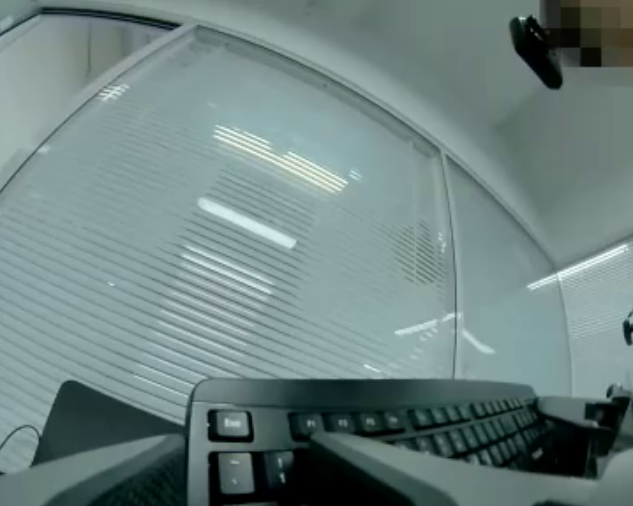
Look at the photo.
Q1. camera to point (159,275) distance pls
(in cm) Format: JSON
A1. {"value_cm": 43.9}

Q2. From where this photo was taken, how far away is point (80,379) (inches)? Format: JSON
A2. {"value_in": 11.2}

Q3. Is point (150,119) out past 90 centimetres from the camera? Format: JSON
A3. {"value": false}

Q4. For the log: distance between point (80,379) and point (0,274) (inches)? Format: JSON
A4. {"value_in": 10.5}

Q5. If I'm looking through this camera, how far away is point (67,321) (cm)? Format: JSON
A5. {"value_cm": 31.4}

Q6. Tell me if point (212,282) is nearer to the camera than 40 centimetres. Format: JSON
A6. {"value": false}

